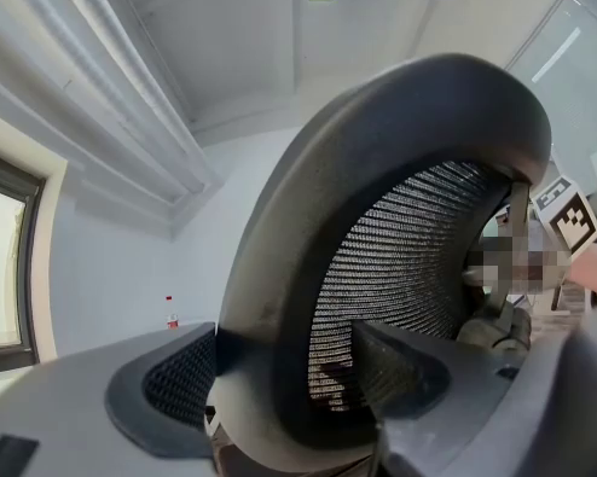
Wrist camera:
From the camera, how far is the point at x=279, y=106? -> 5.9 feet.
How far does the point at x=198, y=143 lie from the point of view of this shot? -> That's 5.4 feet.
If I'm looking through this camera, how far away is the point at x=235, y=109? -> About 5.8 feet from the camera.
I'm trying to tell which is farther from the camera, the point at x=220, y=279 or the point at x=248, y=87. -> The point at x=248, y=87, it's more distant.
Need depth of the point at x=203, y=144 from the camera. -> It's roughly 5.4 feet from the lens.
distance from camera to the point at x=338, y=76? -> Roughly 6.2 feet from the viewpoint.
